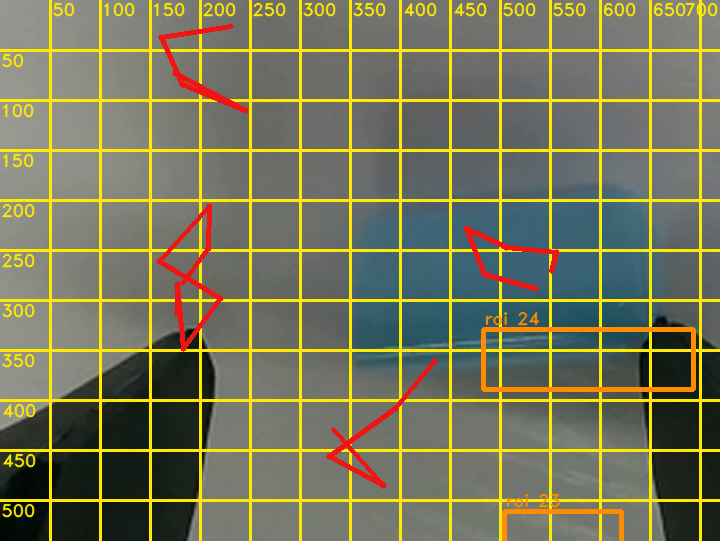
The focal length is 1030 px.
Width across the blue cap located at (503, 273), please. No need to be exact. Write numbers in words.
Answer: Twenty-three millimetres
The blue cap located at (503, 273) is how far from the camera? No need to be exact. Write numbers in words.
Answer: One hundred forty millimetres
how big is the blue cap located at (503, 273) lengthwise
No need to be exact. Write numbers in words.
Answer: Forty-three millimetres
